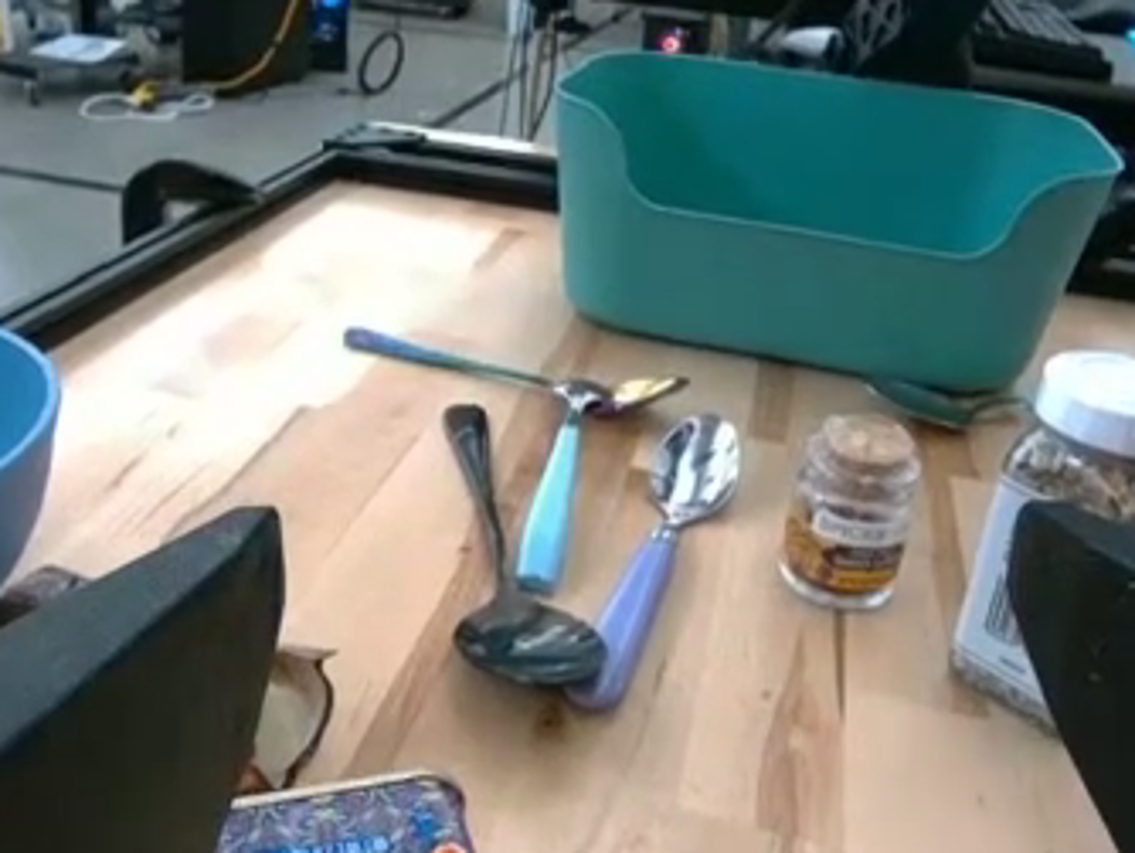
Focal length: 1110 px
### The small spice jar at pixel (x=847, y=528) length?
6.4 centimeters.

